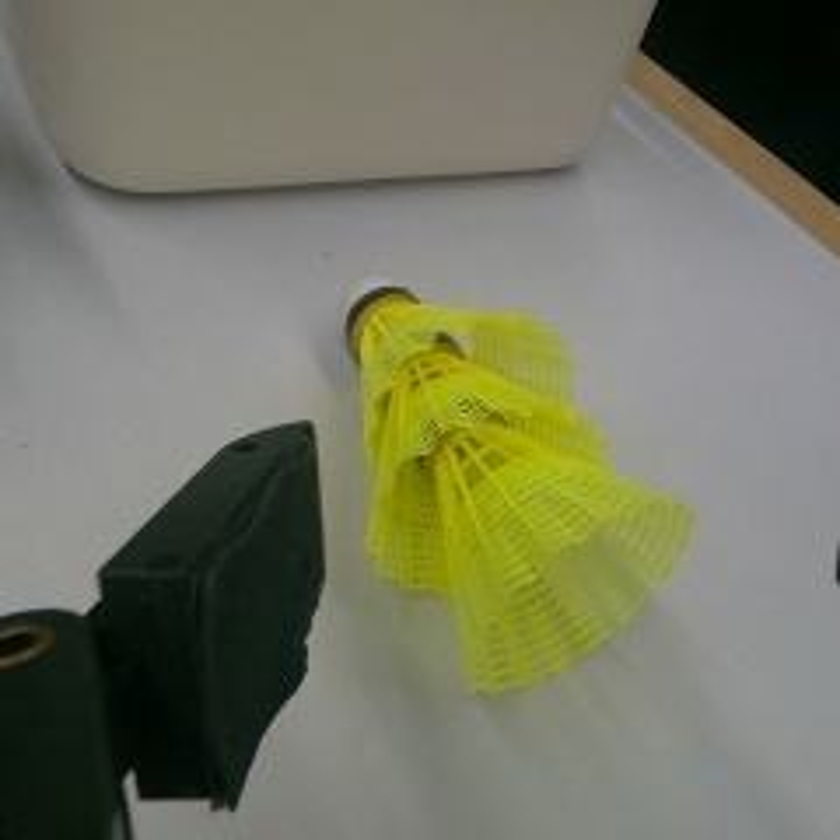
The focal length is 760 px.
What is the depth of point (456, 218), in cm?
32.6
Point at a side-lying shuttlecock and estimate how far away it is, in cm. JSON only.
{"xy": [516, 530], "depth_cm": 16.6}
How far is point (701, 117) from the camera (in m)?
0.515
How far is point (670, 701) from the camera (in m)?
0.202
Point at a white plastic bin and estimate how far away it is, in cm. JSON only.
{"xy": [194, 96], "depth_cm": 25.3}
